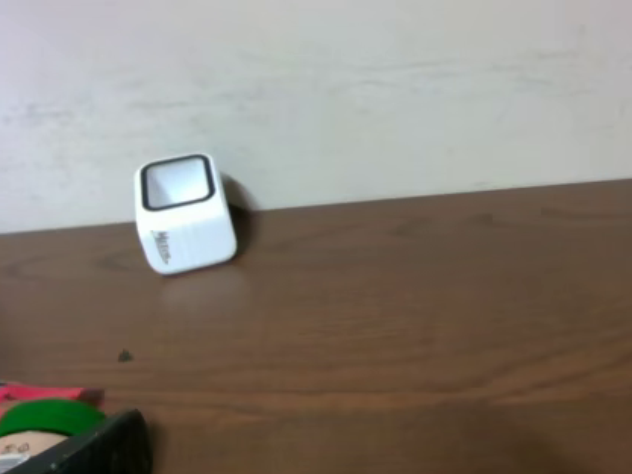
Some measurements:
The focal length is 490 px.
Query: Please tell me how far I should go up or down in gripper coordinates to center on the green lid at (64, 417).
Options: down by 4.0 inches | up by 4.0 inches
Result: down by 4.0 inches
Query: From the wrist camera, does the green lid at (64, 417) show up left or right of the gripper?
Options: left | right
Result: left
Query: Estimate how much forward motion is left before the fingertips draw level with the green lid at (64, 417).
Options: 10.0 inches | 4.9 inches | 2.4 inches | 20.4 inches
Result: 4.9 inches
